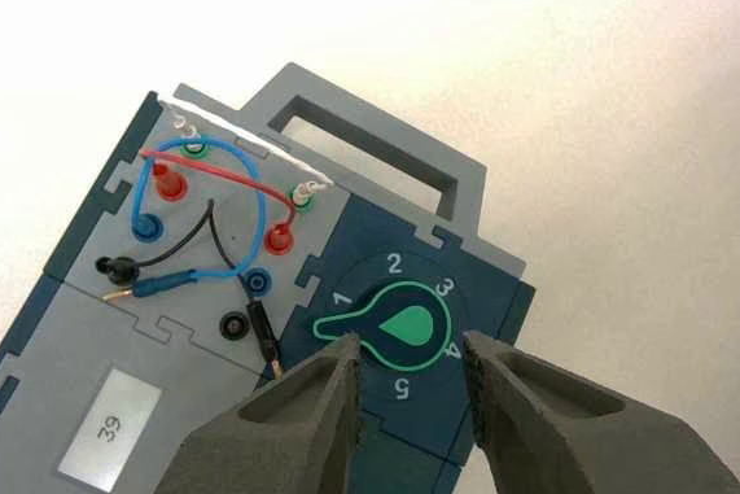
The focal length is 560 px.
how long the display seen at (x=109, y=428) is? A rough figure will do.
Around 5 centimetres, longest side.
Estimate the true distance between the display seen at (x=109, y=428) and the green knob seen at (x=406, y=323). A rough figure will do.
roughly 15 centimetres
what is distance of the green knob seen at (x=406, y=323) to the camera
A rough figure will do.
Roughly 27 centimetres from the viewpoint.
